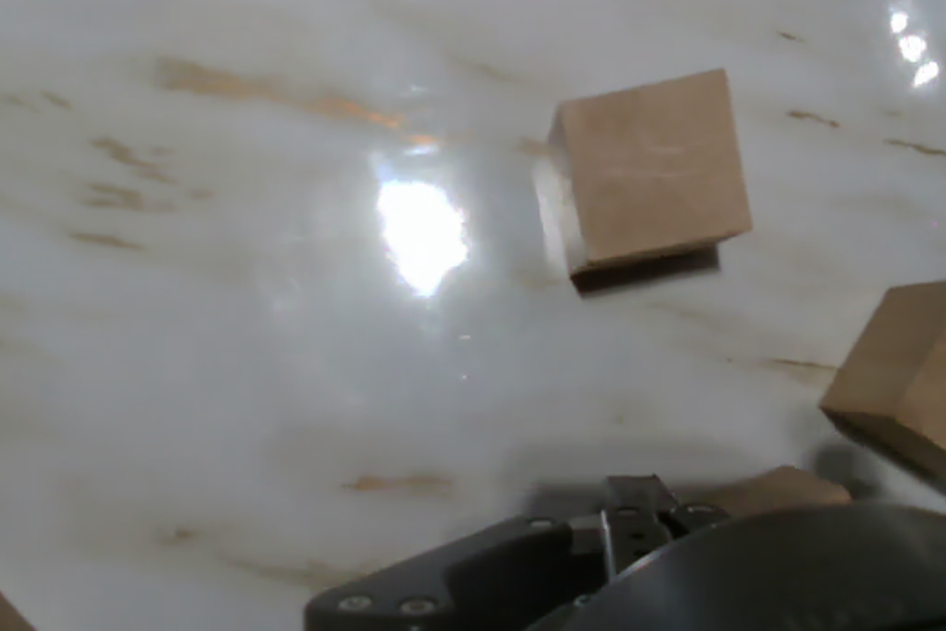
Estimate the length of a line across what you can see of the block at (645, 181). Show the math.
True size ≈ 5.8 cm
Opposite edges: (628, 90), (659, 255)
Size in the image = sqrt((659 - 628)^2 + (255 - 90)^2) = 168 px
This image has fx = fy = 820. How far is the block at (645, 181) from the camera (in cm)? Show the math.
Distance from the camera = focal length * true size / size in the image = 820 * 5.8 / 168 = 28.3 cm
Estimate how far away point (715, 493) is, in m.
0.34
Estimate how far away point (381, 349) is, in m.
0.34
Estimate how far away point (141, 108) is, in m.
0.34
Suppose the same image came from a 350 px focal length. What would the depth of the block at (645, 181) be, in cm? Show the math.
Distance from the camera = focal length * true size / size in the image = 350 * 5.8 / 168 = 12.1 cm
